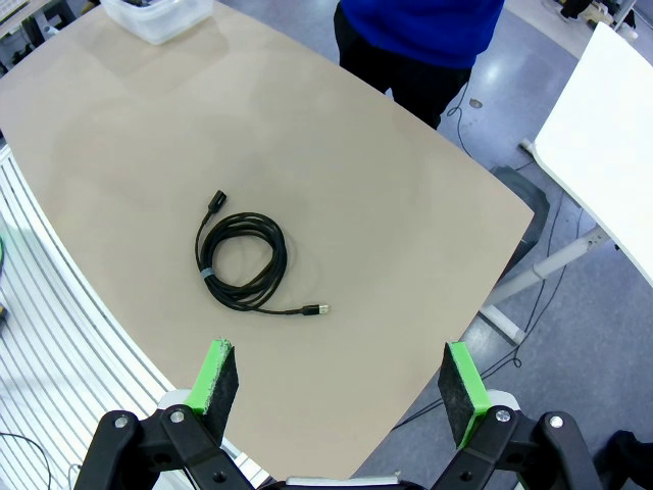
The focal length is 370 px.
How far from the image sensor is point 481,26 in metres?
0.626

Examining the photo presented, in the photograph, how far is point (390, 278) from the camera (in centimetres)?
53.0

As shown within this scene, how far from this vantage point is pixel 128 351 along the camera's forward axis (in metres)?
0.579

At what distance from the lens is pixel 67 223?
512mm

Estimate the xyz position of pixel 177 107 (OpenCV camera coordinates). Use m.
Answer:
(-0.275, -0.265, 0.610)

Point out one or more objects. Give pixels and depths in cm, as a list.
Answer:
- bin (154, 17): 59.4 cm

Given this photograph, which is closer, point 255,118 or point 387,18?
point 255,118

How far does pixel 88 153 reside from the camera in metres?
0.562

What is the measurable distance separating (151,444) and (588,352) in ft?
6.273

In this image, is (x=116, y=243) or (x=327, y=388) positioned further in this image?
(x=116, y=243)

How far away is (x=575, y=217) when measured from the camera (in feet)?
5.542

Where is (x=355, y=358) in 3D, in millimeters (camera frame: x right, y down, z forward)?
(38, 142, 485)

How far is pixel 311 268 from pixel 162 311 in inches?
8.66

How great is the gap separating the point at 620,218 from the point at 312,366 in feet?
2.393

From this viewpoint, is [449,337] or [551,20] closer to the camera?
[449,337]

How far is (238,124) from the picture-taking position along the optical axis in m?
0.604

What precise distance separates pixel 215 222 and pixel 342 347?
0.257m

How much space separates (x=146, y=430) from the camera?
0.093 meters
